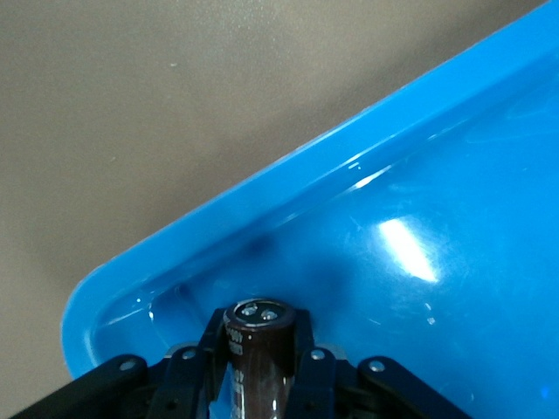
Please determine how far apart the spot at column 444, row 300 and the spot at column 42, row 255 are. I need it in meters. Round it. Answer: 0.19
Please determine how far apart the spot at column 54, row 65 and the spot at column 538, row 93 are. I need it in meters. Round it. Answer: 0.20
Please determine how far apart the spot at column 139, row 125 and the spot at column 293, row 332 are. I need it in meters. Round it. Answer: 0.11
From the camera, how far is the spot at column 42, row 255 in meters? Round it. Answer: 0.16
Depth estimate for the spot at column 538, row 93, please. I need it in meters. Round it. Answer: 0.14
